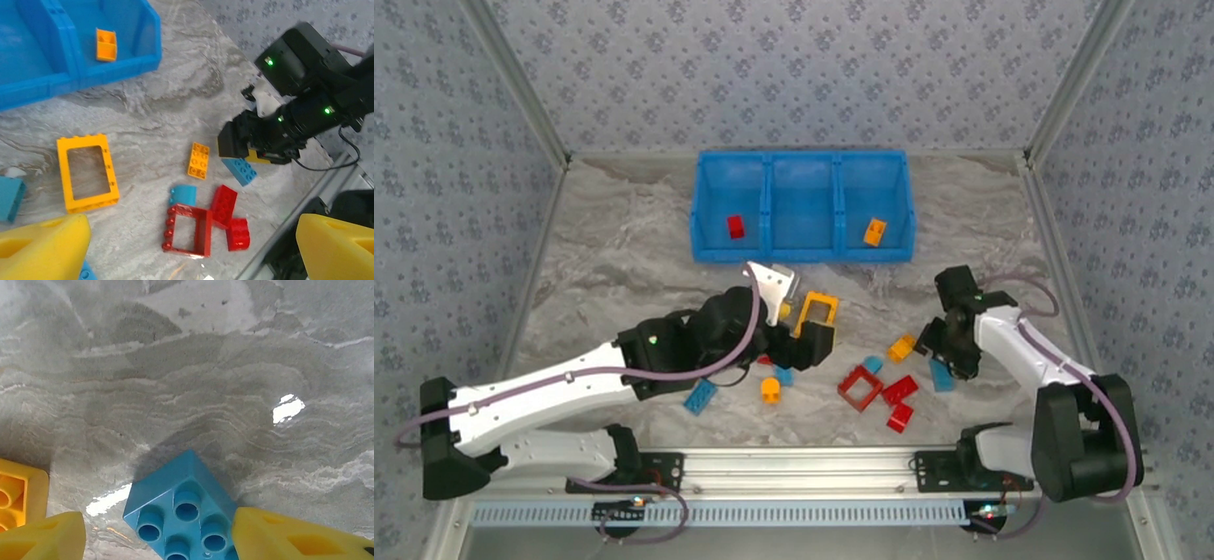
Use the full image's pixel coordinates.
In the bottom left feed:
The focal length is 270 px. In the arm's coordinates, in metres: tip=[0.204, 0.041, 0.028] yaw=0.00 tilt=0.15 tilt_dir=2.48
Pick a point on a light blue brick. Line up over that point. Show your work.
Light blue brick: at (187, 519)
Where the gripper would land: (160, 520)
Gap right in the picture ≈ 0.010 m
Gap up in the picture ≈ 0.002 m
Picture right, in the arm's axes = (cos(yaw), sin(yaw)) = (cos(0.00), sin(0.00)) = (1.000, 0.000)
Picture up, in the arm's axes = (-sin(yaw), cos(yaw)) = (0.000, 1.000)
Move = gap right · picture right + gap up · picture up = 0.010 · (1.000, 0.000) + 0.002 · (0.000, 1.000) = (0.010, 0.002) m
Target = tip + move = (0.204, 0.041) + (0.010, 0.002) = (0.214, 0.043) m
Length of the move = √(0.010² + 0.002²) = 0.010 m
Lined up before the move (within 0.02 m)? 0.010 < 0.02, so yes
